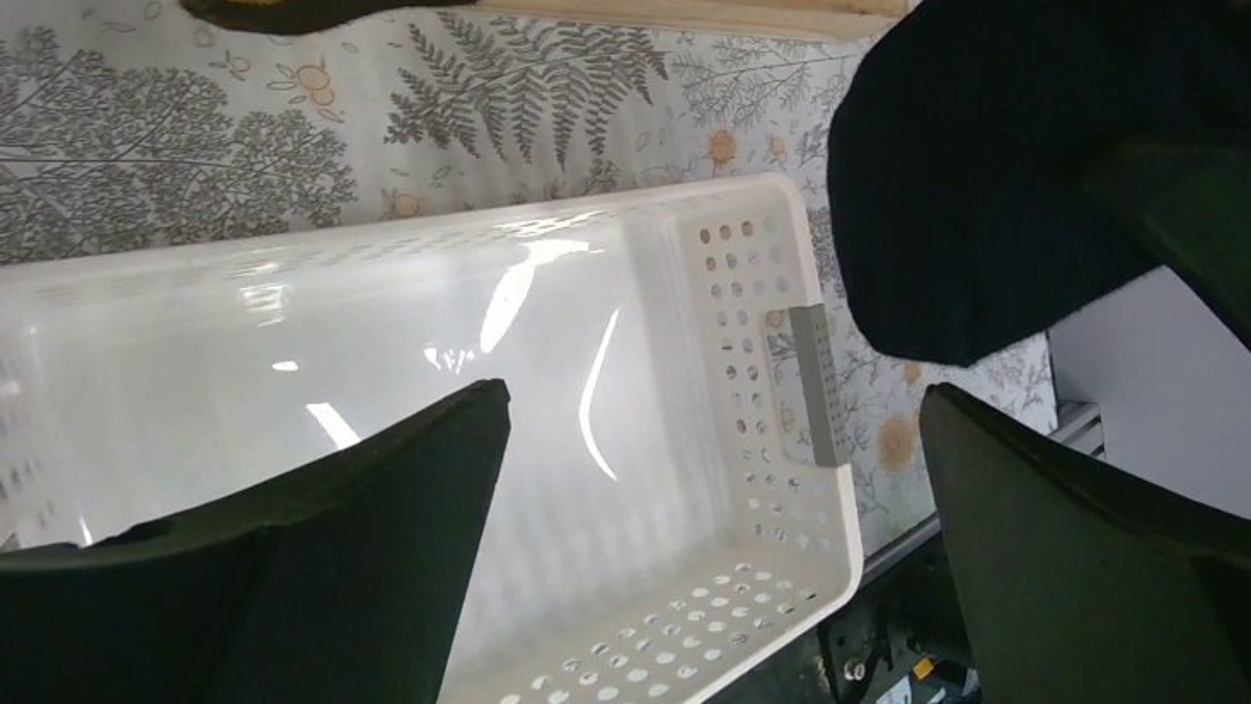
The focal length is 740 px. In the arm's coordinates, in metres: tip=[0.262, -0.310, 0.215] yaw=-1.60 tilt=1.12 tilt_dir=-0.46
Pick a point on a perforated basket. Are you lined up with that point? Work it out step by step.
Perforated basket: pixel (208, 362)
Spot straight below the gripper: (402, 378)
Error right in the picture ≈ -0.068 m
Error up in the picture ≈ 0.006 m
Picture right, in the arm's axes = (cos(yaw), sin(yaw)) = (cos(-1.60), sin(-1.60)) = (-0.029, -1.000)
Picture up, in the arm's axes = (-sin(yaw), cos(yaw)) = (1.000, -0.029)
Move = error right × picture right + error up × picture up = -0.068 × (-0.029, -1.000) + 0.006 × (1.000, -0.029) = (0.008, 0.068) m
Target = tip + move = (0.262, -0.310) + (0.008, 0.068) = (0.270, -0.242) m
Distance to move = √(0.008² + 0.068²) = 0.068 m
Lined up (within 0.02 m)? 0.068 ≥ 0.02, so no
